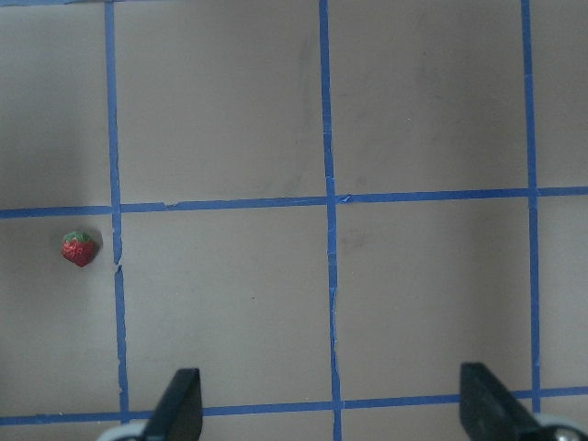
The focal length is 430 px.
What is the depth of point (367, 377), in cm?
49.6
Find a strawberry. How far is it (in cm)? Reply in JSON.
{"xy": [78, 247], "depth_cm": 45.5}
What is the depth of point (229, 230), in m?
0.48
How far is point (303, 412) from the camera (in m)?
0.49
